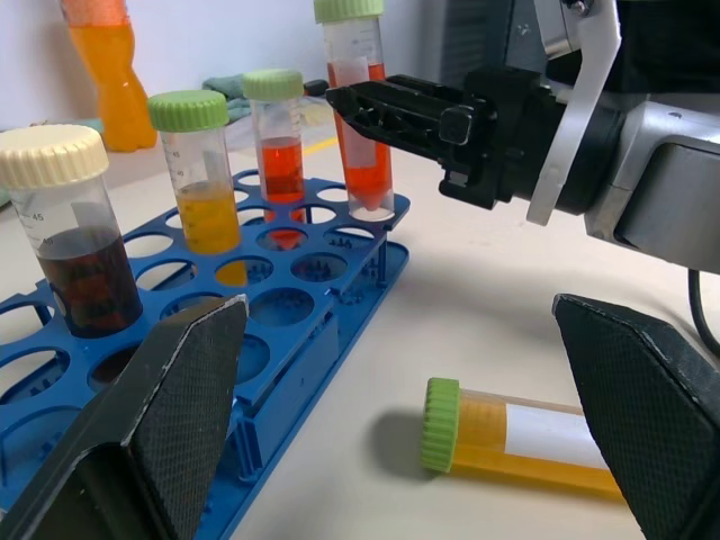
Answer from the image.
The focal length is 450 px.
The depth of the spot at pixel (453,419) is 162 mm.
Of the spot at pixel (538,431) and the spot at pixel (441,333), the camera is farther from the spot at pixel (441,333).
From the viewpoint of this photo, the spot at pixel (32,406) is 150 mm away.
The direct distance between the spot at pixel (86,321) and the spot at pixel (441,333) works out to 170 mm.
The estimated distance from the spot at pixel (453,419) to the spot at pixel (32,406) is 145 mm.
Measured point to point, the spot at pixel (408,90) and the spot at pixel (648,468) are 182 mm apart.
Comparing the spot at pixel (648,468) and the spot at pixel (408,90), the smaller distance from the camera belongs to the spot at pixel (648,468).
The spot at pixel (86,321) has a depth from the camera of 174 mm.
